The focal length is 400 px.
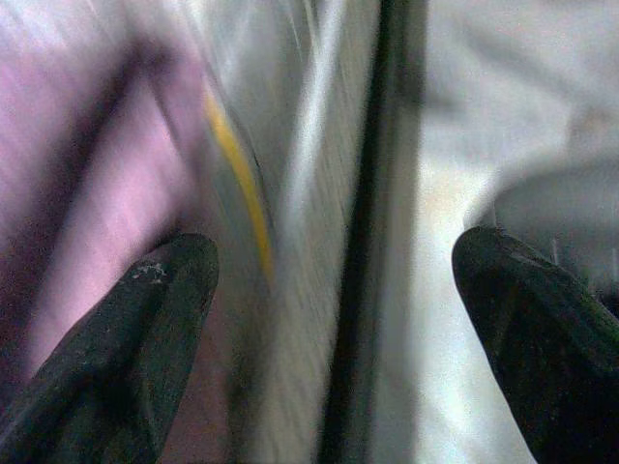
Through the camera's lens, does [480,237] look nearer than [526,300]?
No

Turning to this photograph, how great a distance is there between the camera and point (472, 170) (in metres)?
0.62

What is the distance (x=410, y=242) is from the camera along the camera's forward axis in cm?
58.7

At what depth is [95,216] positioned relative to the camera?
82mm

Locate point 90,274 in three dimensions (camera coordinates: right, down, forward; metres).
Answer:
(-0.046, 0.009, 0.082)

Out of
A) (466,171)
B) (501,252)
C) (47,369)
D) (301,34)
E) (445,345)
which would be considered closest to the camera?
(47,369)

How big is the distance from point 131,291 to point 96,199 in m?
0.03

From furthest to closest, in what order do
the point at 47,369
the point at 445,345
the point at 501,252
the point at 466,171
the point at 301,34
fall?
1. the point at 466,171
2. the point at 445,345
3. the point at 301,34
4. the point at 501,252
5. the point at 47,369

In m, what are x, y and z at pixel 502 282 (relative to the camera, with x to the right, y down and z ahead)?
(0.037, 0.010, 0.077)

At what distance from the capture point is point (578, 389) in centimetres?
5.8

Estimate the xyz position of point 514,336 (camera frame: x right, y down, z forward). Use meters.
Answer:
(0.038, 0.019, 0.074)

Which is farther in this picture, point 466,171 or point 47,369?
point 466,171

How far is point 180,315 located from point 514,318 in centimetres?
6.3

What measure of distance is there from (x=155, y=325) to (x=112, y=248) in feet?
0.09

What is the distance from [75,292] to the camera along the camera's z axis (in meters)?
0.08

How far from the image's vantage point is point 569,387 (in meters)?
0.06

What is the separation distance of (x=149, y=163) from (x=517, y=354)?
85 mm

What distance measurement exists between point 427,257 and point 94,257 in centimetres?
53.6

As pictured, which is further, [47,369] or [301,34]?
[301,34]

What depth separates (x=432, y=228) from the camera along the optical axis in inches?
23.22

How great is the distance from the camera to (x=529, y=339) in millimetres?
69

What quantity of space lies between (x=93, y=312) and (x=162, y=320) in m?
0.01

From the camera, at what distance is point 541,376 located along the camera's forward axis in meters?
0.07
